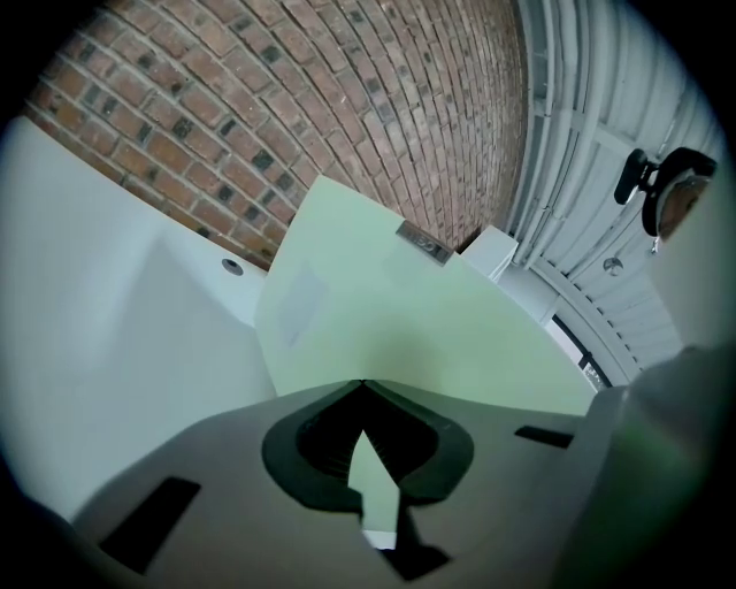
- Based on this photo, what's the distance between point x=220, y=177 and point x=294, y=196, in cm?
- 19.2 centimeters
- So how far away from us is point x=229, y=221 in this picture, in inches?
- 13.8 inches
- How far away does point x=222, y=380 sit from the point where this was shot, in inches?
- 6.7 inches
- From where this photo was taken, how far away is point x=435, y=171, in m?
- 0.601 meters
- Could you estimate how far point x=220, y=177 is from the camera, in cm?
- 27.5 centimeters
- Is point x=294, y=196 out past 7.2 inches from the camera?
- yes
